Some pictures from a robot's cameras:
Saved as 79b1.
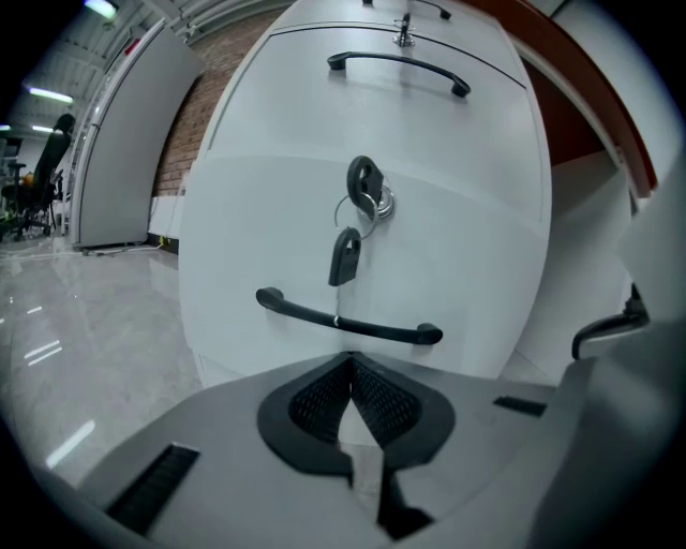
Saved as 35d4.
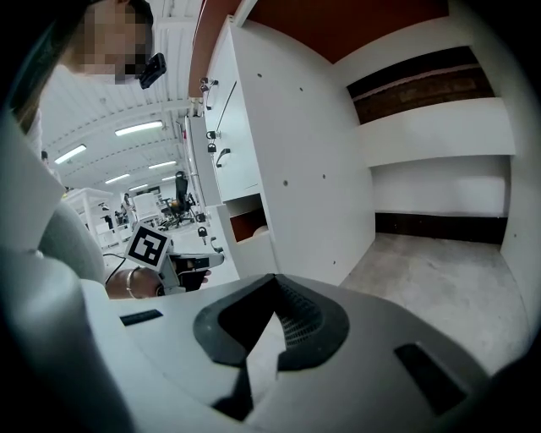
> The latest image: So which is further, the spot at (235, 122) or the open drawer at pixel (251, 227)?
the open drawer at pixel (251, 227)
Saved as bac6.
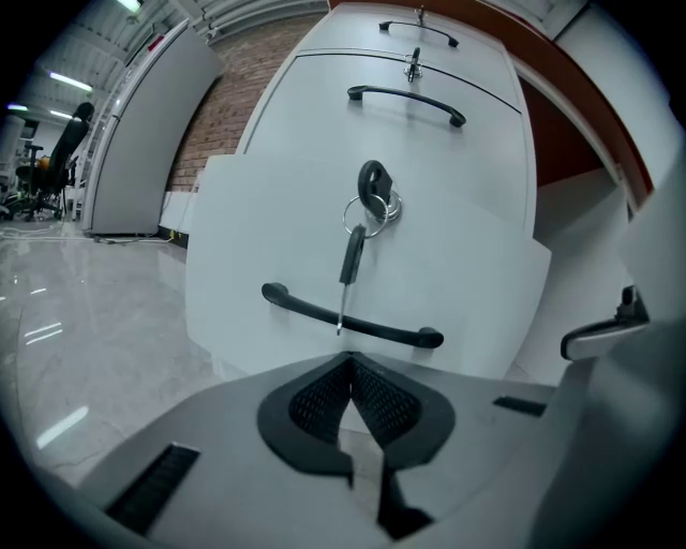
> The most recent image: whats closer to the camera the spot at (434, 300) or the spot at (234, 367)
the spot at (434, 300)
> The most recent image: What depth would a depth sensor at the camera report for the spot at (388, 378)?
approximately 7.5 cm
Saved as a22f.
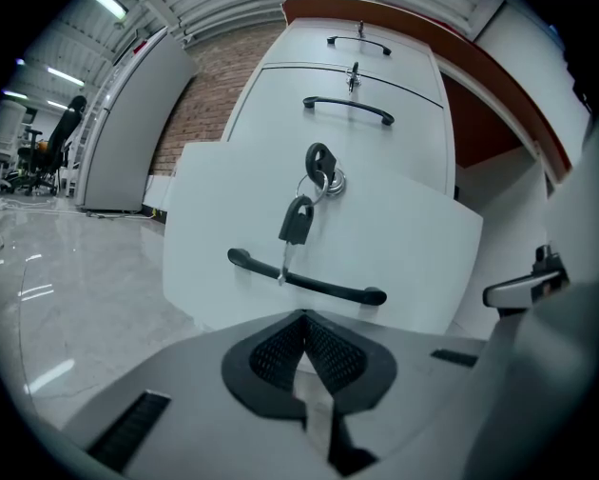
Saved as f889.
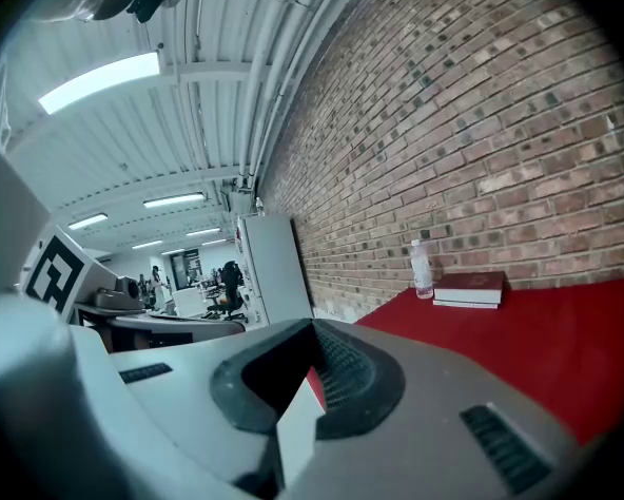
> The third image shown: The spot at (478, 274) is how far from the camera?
approximately 11.9 cm
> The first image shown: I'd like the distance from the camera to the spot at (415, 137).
approximately 8.4 cm
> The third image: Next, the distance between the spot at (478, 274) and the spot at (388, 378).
approximately 11.7 cm
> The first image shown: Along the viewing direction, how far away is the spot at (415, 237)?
approximately 9.2 cm
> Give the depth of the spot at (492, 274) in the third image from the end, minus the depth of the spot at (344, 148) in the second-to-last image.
-2.6 cm
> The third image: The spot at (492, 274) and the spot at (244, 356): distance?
approximately 26.2 cm
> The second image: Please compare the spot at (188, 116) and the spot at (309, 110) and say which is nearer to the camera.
the spot at (309, 110)
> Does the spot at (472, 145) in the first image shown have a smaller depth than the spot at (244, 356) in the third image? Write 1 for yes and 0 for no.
1
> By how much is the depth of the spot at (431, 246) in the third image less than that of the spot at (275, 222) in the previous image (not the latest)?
3.8 cm
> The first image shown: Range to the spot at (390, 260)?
approximately 9.5 cm
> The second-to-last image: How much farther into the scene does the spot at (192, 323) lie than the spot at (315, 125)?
approximately 4.7 cm
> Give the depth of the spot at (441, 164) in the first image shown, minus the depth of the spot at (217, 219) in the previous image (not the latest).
-8.4 cm
